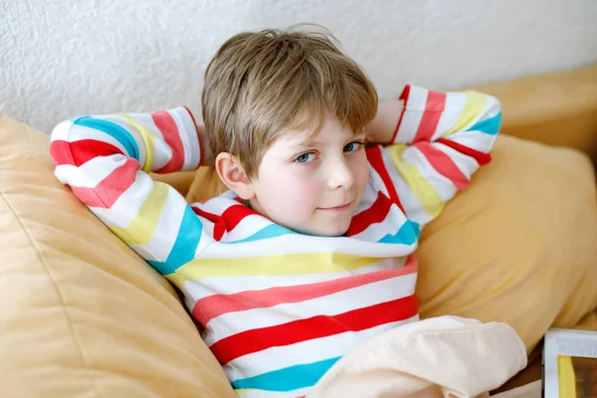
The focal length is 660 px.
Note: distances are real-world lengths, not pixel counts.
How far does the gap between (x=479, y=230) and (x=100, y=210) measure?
22.2 inches

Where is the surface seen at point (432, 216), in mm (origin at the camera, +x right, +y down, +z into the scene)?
(207, 27, 1027)

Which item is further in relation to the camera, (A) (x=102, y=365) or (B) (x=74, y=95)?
(B) (x=74, y=95)

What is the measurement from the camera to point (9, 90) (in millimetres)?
1004

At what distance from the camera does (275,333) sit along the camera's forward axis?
2.77ft

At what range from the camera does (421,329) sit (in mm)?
744

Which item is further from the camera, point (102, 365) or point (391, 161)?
point (391, 161)

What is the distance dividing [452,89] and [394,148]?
37 cm

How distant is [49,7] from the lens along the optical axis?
0.99 m

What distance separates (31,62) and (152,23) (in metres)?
0.19

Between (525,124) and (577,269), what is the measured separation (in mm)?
338

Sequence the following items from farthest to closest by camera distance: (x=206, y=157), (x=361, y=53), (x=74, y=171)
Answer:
(x=361, y=53) > (x=206, y=157) > (x=74, y=171)

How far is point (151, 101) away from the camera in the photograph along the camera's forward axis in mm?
1101

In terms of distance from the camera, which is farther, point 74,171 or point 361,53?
point 361,53

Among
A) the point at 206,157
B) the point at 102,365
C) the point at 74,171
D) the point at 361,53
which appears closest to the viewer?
the point at 102,365

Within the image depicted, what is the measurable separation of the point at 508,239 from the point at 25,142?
0.71 meters

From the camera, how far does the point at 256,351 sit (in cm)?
84

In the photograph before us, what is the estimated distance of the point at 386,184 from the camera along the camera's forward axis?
1.00 metres

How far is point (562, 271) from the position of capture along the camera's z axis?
3.36 feet

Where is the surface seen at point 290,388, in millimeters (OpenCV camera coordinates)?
(-11, 238, 833)

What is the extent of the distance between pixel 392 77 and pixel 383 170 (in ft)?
1.11

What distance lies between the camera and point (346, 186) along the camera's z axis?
0.85 metres

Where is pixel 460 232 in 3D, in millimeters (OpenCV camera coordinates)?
(249, 51, 1024)
